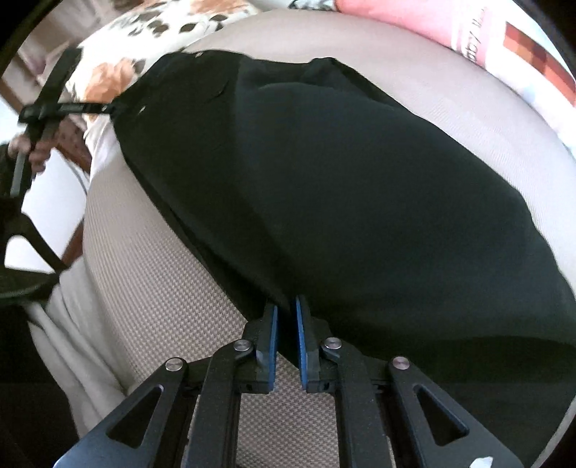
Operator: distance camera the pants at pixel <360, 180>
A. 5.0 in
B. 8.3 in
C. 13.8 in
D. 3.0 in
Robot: A
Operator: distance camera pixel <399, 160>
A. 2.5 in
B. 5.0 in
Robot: B
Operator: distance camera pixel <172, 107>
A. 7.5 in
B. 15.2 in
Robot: A
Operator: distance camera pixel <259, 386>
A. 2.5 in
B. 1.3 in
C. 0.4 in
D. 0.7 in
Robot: A
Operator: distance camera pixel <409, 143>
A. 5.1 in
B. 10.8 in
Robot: A
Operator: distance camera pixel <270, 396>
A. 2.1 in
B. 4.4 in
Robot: B
